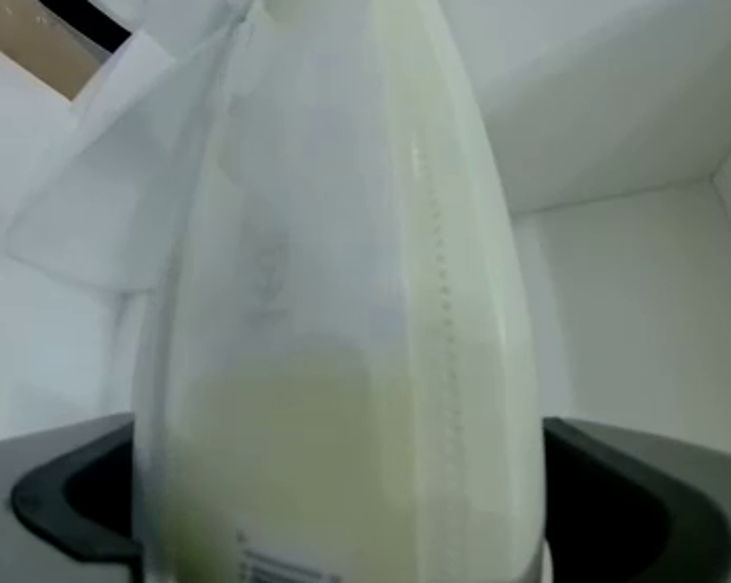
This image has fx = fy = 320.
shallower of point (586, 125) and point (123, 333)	Point (586, 125)
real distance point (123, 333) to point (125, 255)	8 in
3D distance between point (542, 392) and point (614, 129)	7 in
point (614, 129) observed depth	6 in
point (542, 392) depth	9 in
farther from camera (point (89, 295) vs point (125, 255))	Point (89, 295)
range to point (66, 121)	13 in
